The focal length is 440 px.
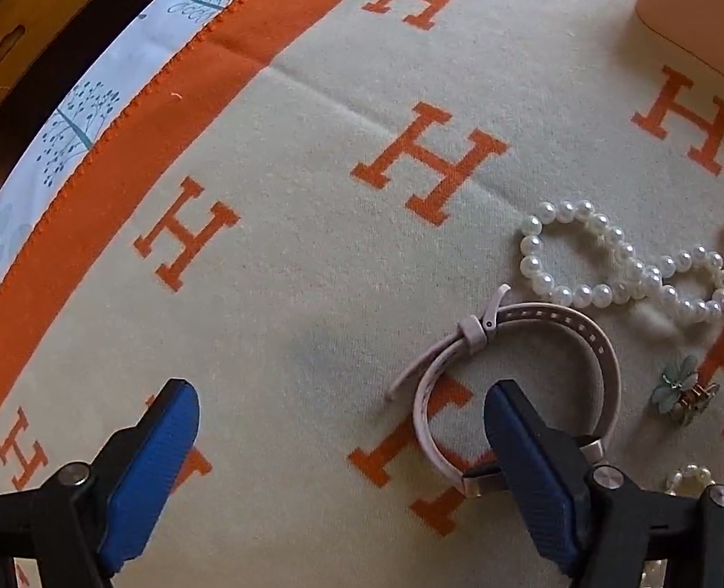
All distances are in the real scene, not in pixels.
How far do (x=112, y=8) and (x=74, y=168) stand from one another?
656 millimetres

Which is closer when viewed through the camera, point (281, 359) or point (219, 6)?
point (281, 359)

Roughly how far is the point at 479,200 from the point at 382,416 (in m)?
0.086

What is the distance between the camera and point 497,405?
102mm

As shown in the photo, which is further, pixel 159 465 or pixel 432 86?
pixel 432 86

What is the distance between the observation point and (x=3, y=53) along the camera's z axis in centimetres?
49.4

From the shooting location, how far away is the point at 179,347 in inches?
6.98

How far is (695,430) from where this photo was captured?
4.55 inches

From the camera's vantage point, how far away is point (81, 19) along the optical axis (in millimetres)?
579

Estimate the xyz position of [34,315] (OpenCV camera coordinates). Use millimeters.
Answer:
(-197, 16, 212)

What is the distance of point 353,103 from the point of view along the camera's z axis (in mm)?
185

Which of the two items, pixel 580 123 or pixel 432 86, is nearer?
pixel 580 123

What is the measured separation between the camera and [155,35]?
254mm

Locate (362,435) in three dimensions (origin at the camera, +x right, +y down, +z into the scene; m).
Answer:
(0.001, 0.050, 0.149)

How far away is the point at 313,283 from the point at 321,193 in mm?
39

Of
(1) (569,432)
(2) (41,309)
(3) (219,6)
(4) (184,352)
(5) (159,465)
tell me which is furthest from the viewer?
(3) (219,6)

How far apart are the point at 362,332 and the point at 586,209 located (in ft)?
0.310

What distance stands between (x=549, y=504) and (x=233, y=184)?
0.177 m

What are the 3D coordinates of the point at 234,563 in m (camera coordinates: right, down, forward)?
(-0.049, 0.109, 0.147)

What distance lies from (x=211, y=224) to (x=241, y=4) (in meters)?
0.160

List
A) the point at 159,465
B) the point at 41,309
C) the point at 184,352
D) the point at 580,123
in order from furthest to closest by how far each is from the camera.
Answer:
the point at 41,309, the point at 184,352, the point at 580,123, the point at 159,465

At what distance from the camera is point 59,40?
1.891 ft

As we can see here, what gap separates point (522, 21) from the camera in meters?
0.173
